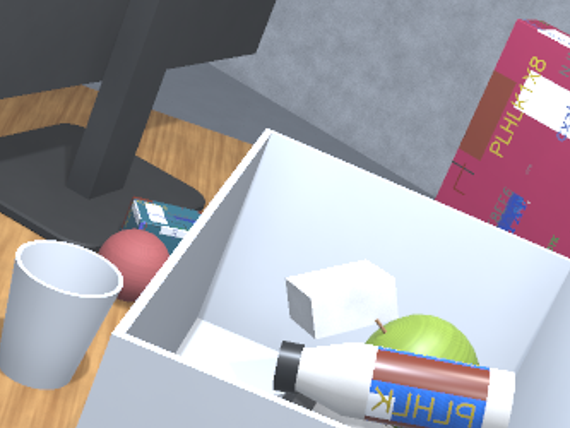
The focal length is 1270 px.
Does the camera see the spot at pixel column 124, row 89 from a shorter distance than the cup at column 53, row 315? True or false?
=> False
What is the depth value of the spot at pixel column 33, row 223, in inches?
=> About 41.6in
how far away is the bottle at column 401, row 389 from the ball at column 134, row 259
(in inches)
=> About 12.3in
